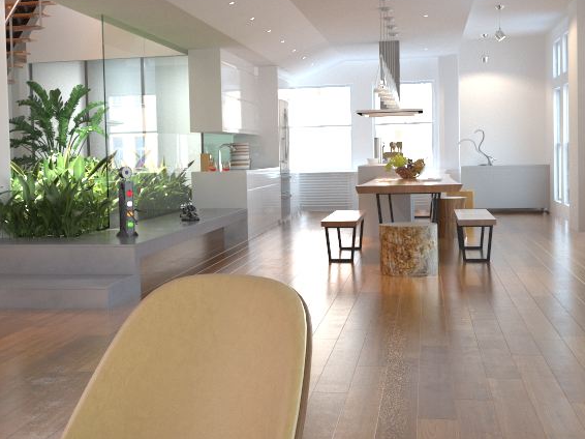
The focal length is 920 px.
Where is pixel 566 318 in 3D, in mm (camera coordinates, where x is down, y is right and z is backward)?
(571, 1583, -5490)

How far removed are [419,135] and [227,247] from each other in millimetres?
6627

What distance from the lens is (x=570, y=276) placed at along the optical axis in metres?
7.23

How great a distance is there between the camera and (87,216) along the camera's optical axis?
25.5 ft

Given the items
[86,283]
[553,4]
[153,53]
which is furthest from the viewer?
[553,4]

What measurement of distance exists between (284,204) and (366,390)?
32.1ft

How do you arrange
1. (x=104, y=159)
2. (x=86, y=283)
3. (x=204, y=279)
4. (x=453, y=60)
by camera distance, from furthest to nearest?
(x=453, y=60) > (x=104, y=159) > (x=86, y=283) > (x=204, y=279)

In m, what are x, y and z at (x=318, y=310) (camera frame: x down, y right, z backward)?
(0.57, 0.16, -5.88)

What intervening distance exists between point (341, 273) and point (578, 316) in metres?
2.42

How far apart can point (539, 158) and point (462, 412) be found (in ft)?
38.7

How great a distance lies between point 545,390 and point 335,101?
40.2 ft

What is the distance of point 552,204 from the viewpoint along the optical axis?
46.4ft

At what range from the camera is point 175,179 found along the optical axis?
33.5 feet

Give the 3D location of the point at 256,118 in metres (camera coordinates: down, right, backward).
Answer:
(-1.44, -0.51, -13.07)

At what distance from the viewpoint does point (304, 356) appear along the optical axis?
1765mm

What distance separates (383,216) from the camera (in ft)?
35.6

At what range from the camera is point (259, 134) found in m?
13.3

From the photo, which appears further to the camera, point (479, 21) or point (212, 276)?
point (479, 21)

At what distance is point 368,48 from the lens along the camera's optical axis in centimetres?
1366

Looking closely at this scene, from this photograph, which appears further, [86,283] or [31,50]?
[31,50]

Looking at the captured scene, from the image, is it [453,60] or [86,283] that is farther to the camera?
[453,60]

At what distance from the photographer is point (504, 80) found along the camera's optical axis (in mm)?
14744

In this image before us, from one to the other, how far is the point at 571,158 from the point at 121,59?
19.2 ft
